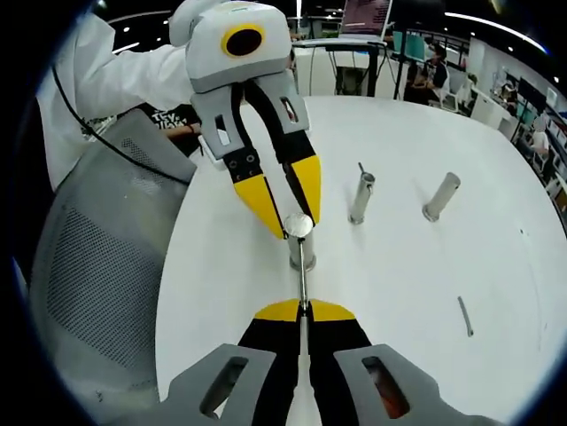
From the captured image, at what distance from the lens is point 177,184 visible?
0.259m

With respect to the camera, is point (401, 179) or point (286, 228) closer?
point (286, 228)

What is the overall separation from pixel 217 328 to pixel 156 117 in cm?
85.8

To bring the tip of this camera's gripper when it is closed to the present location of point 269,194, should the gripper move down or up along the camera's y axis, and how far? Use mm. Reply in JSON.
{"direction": "up", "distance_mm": 76}

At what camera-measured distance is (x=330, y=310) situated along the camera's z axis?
0.095 m

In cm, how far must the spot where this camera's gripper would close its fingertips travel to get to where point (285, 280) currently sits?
4.5

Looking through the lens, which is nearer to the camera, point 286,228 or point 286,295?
point 286,228

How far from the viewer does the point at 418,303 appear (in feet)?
0.455

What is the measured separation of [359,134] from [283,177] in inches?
6.82

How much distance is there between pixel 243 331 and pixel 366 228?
0.529 ft

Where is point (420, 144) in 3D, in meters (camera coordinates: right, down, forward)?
(0.241, -0.141, 0.286)

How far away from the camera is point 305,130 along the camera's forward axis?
0.128 metres

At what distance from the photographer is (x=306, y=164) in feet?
0.414

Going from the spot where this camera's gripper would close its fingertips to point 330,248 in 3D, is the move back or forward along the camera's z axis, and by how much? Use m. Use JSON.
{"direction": "forward", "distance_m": 0.058}

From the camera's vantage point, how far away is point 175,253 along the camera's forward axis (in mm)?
192

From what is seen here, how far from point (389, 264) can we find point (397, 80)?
6.345ft

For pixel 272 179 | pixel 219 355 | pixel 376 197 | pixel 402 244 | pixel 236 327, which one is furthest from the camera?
pixel 272 179

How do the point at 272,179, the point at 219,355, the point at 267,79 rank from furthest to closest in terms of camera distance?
the point at 272,179 → the point at 267,79 → the point at 219,355

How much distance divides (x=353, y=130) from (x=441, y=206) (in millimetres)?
219

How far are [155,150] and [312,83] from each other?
1.771m

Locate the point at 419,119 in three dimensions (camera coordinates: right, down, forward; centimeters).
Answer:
(31.6, -24.9, 35.5)

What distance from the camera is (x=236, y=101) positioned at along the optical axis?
0.425ft

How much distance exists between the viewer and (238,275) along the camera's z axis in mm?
174

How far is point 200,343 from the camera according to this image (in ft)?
0.436

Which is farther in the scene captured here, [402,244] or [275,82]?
[402,244]

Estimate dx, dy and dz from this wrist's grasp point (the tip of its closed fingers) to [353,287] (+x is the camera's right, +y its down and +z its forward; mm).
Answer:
(49, 2, 33)

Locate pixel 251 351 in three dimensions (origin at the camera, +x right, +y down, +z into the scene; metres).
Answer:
(-0.016, 0.048, 0.054)
